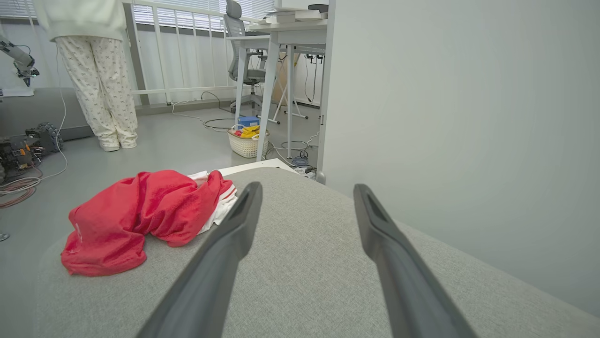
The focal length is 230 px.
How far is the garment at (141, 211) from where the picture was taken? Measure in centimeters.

34.2 cm

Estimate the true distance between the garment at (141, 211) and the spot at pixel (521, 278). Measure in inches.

29.4 in

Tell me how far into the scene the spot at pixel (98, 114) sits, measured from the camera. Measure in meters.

1.444 m

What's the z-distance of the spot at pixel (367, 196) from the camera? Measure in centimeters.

9.6 cm

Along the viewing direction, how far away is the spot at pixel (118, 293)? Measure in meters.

0.279 m

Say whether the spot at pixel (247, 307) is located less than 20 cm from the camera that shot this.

no

